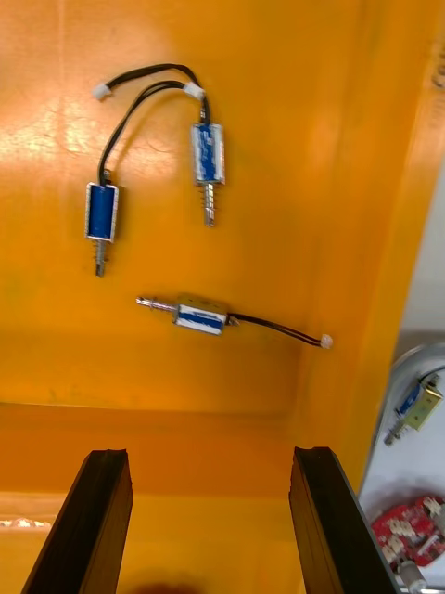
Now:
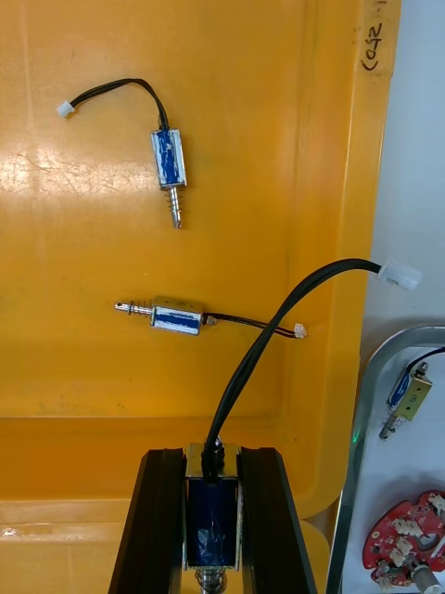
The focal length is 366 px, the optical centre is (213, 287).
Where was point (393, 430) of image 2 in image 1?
[398, 436]
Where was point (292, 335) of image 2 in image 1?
[317, 344]
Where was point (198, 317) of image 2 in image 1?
[222, 318]
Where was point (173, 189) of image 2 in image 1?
[209, 186]
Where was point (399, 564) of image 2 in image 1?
[389, 560]
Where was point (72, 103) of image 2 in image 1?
[108, 85]
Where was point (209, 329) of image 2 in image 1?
[230, 329]
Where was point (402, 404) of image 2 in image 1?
[410, 413]
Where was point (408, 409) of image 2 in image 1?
[415, 418]
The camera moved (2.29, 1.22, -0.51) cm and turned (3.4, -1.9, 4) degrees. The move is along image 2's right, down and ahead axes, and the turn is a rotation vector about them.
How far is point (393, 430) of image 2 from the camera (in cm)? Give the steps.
Same point in image 1: (398, 436)
Lens distortion: small
Corrected for the turn = (398, 436) rotated by (-3.4, 1.9, -4) degrees = (430, 451)
Shift in x = 430 - 393 = 37 px
Pixels from centre = 430 - 213 = 217 px
Depth = (focal length * move right - pixels from centre * move ahead) / shift = (366 * 2.29 - 217 * (-0.51)) / 37 = (838.14 - (-110.67)) / 37 = 948.81 / 37 = 25.6 cm
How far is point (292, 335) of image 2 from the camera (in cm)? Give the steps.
Same point in image 1: (317, 344)
Lens distortion: small
Corrected for the turn = (317, 344) rotated by (-3.4, 1.9, -4) degrees = (336, 359)
Shift in x = 336 - 292 = 44 px
Pixels from centre = 336 - 213 = 123 px
Depth = (focal length * move right - pixels from centre * move ahead) / shift = (366 * 2.29 - 123 * (-0.51)) / 44 = (838.14 - (-62.73)) / 44 = 900.87 / 44 = 20.5 cm
